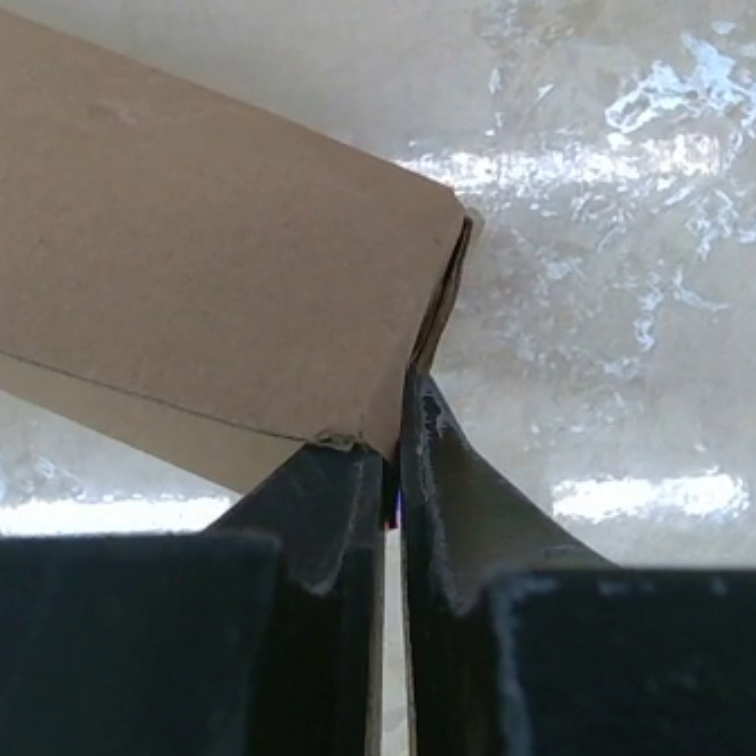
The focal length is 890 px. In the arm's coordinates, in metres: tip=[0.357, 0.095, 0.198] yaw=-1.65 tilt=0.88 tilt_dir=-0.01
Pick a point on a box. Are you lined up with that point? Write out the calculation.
Box: at (1, 158)
Going straight down, the gripper lands at: (442, 333)
Error right in the picture ≈ -0.060 m
Error up in the picture ≈ 0.037 m
Picture right, in the arm's axes = (cos(yaw), sin(yaw)) = (cos(-1.65), sin(-1.65)) = (-0.079, -0.997)
Picture up, in the arm's axes = (-sin(yaw), cos(yaw)) = (0.997, -0.079)
Move = error right × picture right + error up × picture up = -0.060 × (-0.079, -0.997) + 0.037 × (0.997, -0.079) = (0.042, 0.057) m
Target = tip + move = (0.357, 0.095) + (0.042, 0.057) = (0.399, 0.152) m
Distance to move = √(0.042² + 0.057²) = 0.071 m
Lined up (within 0.02 m)? 0.071 ≥ 0.02, so no
